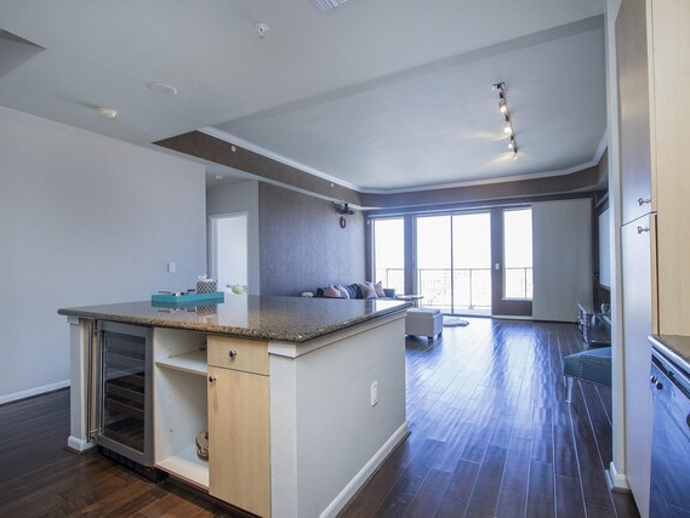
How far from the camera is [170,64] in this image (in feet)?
8.14

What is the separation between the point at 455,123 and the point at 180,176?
3.39 meters

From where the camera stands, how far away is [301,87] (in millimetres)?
2792

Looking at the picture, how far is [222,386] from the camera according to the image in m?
1.64

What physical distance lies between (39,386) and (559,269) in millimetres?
7664

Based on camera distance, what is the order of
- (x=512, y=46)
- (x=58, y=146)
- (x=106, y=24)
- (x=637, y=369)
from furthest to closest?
1. (x=58, y=146)
2. (x=512, y=46)
3. (x=106, y=24)
4. (x=637, y=369)

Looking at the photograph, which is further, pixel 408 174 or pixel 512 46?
pixel 408 174

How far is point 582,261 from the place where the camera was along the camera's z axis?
6.44 metres

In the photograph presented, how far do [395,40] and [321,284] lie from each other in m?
5.18

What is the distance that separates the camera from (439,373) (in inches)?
149

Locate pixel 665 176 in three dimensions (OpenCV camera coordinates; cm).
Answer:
(116, -30, 125)

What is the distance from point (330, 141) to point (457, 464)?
4067 mm

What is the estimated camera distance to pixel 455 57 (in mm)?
2723

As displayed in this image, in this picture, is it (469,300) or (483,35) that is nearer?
(483,35)

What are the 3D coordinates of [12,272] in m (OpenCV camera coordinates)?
(-2.87, 0.11, 3.17)

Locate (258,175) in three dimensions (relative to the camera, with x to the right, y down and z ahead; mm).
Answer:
(-1245, -1217, 5203)

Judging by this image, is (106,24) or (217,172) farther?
(217,172)

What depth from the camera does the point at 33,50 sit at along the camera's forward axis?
239cm

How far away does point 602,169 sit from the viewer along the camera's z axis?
528cm

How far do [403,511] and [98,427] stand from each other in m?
1.88

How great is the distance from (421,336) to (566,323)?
10.3 ft

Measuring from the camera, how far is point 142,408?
1978 mm

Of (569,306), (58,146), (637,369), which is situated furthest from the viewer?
(569,306)
